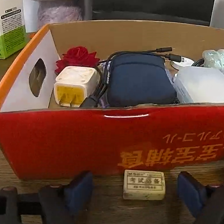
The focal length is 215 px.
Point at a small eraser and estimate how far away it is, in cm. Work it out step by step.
Position in the image: (144, 185)
Endpoints: (123, 184), (165, 186)
Apparent size = √((165 - 123)² + (186 - 184)²) = 42 px
True size ≈ 3.2 cm
Distance = focal length · true size / apparent size = 215 · 3.2 / 42 = 16.4 cm
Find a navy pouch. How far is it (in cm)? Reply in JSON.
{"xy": [138, 82], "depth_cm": 21.6}
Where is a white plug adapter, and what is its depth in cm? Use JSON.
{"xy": [75, 86], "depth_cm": 21.6}
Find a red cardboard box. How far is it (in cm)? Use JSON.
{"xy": [86, 137], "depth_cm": 13.3}
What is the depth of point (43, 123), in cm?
11.9
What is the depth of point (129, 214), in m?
0.146
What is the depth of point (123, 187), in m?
0.153
